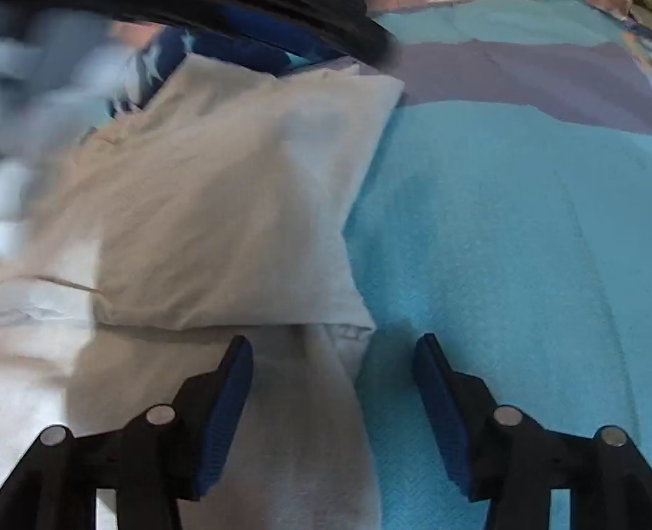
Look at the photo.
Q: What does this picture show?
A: A black robotic gripper is positioned over a pale, partly folded piece of cloth lying on a mostly blue, colour-blocked fabric surface.
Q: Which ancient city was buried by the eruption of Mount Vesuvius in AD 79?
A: Pompeii was buried by that eruption.
Q: How far away does the bed at (546, 238) sit from the point where this was shot in millimetres?
A: Approx. 139 millimeters
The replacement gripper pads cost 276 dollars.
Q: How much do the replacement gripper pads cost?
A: 276 dollars
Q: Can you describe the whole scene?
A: A pale beige or off-white cloth with a folded-over section lies on a turquoise fabric that also has a greyish-purple band. The two black jaws of a gripper reach in from the bottom, and another dark, blurry device appears at the top left. A patch of navy fabric with light star shapes can be seen near the top.
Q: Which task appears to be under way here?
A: A pale piece of cloth seems to be getting folded.
